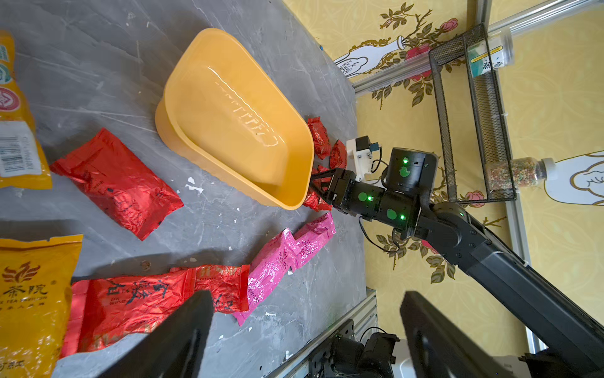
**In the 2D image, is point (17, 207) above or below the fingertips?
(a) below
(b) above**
(b) above

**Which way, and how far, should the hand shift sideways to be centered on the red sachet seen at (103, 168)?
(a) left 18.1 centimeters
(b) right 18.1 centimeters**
(a) left 18.1 centimeters

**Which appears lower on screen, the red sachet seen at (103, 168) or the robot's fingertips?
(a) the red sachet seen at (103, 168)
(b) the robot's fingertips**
(b) the robot's fingertips

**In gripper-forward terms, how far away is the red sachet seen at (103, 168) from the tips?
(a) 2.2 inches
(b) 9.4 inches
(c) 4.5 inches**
(c) 4.5 inches

